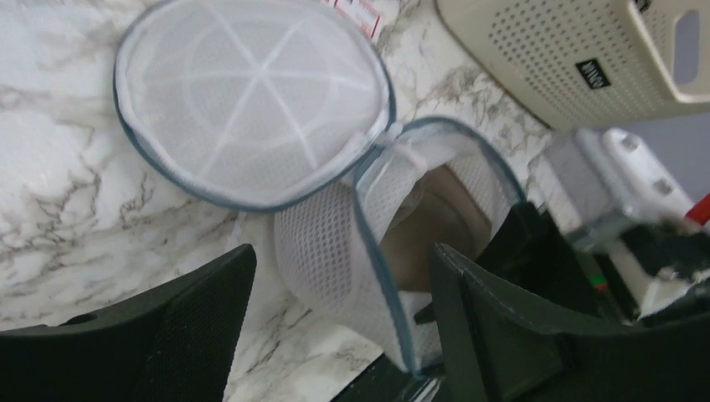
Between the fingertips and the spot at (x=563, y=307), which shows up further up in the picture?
The fingertips.
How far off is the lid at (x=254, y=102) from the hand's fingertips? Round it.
Approximately 4 in.
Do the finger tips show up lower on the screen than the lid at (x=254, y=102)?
Yes.
